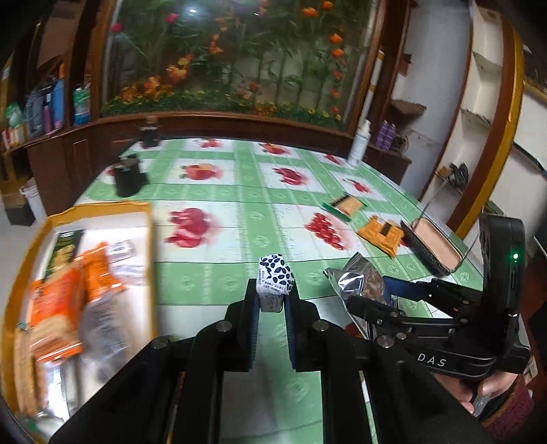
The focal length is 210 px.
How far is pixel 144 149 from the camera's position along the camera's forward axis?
48.1 centimetres

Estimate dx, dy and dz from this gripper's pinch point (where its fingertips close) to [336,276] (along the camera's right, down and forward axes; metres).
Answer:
(0.062, 0.010, 0.061)

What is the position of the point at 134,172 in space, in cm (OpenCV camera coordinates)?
(-23.7, -9.9, 29.9)

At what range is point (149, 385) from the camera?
0.042 metres

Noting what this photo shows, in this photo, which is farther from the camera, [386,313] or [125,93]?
[125,93]

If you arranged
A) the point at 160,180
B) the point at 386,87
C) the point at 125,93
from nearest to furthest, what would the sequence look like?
1. the point at 160,180
2. the point at 125,93
3. the point at 386,87

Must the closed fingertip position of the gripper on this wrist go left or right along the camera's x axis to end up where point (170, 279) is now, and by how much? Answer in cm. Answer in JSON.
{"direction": "left", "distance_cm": 11.3}

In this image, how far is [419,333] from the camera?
10.4cm

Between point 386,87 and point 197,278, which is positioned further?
point 386,87

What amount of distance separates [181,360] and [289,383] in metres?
0.135

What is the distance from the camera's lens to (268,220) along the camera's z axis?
33.2cm

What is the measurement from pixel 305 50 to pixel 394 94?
94.7 centimetres

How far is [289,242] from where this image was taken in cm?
30.0

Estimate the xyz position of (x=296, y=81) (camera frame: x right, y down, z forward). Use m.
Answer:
(0.167, -0.990, 1.137)

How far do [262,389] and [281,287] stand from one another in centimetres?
11.4

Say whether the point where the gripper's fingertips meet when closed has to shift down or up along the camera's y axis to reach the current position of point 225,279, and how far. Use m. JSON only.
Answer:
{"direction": "down", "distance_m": 0.022}

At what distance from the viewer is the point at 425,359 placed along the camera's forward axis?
8.8cm

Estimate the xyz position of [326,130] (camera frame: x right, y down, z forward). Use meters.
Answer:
(0.380, -0.687, 1.306)

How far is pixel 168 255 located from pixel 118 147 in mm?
1277

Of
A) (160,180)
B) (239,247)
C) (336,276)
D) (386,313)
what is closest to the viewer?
(386,313)

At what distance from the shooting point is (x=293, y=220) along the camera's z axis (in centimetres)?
34.4

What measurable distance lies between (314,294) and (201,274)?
0.134 m

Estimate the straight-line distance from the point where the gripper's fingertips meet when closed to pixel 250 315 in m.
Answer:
0.046

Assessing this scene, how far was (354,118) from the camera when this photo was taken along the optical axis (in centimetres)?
130.1

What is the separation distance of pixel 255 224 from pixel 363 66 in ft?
5.092

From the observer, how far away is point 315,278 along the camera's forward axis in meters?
0.257
